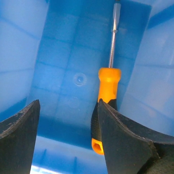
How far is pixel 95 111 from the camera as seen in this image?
0.644 ft

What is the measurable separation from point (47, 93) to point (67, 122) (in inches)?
1.92

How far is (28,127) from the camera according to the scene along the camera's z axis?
10.4 cm

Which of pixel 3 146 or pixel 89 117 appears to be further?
pixel 89 117

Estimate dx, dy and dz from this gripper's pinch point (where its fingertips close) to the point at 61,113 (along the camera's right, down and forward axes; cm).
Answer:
(-1.7, 2.0, 6.4)

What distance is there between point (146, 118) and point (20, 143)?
0.114m

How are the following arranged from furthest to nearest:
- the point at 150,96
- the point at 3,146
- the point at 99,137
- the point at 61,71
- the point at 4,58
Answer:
the point at 61,71
the point at 99,137
the point at 150,96
the point at 4,58
the point at 3,146

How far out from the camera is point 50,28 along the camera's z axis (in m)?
0.195

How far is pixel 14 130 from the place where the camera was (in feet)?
0.256

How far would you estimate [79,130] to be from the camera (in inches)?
8.56

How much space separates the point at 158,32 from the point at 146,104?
0.076m

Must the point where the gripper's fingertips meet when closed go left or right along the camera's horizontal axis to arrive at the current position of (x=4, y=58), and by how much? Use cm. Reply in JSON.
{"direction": "left", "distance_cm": 4.7}

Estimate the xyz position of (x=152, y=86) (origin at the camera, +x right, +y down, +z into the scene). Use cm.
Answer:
(6.2, -0.1, 15.6)

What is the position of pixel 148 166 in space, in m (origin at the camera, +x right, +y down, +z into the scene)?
(0.023, 0.031, 0.062)

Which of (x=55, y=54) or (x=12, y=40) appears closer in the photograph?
(x=12, y=40)

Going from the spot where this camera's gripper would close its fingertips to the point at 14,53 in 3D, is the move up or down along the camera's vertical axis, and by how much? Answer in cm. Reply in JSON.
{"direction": "up", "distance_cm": 4.7}

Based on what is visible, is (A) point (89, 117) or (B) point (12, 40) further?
(A) point (89, 117)

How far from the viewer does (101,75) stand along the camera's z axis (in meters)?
0.184

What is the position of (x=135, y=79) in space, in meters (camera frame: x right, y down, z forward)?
(0.059, -0.010, 0.202)

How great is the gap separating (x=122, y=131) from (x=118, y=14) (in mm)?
157

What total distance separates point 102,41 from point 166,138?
6.10 inches

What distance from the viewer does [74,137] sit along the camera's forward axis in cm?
21.9

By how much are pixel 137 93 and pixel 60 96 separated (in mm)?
97

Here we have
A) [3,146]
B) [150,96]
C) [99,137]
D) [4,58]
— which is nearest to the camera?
[3,146]

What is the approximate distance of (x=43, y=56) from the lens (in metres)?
0.199

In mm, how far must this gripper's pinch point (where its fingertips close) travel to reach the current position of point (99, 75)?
58

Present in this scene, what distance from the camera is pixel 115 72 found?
0.592 feet
